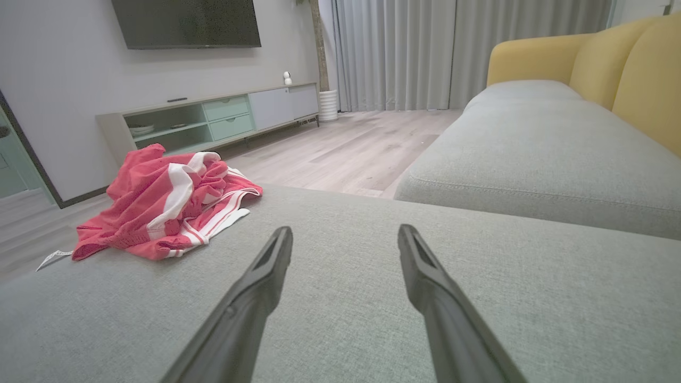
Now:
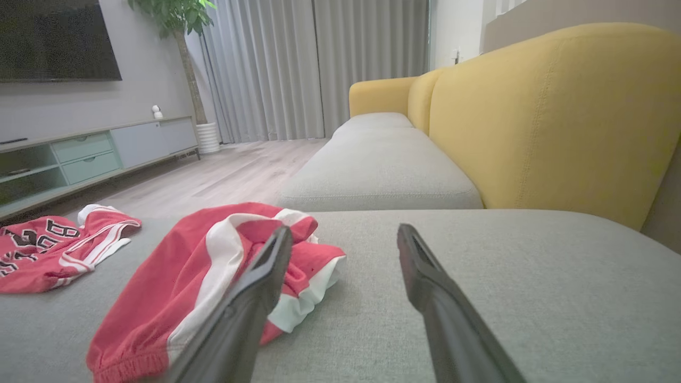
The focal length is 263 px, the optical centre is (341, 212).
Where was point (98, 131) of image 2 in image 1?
[238, 94]
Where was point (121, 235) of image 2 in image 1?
[241, 204]
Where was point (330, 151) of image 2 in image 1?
[472, 123]
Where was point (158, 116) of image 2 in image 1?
[288, 82]
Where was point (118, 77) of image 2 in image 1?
[258, 44]
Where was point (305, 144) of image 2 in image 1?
[425, 116]
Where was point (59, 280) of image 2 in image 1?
[171, 251]
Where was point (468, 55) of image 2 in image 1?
out of view
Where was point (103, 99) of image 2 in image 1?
[245, 65]
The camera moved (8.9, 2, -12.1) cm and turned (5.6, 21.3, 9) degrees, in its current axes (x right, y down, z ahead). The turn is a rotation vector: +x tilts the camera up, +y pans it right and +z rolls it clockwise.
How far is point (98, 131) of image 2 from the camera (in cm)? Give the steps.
In image 1: (238, 94)
Lens distortion: too large to triangulate
Depth by eye ≈ 190.8 cm
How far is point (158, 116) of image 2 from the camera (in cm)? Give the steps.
In image 1: (288, 82)
Lens distortion: small
Corrected for the turn = (288, 82) rotated by (-5.6, -21.3, -9) degrees = (156, 112)
Shift in y = 112 - 116 = -4 px, too small to triangulate
Depth by eye ≈ 285.9 cm
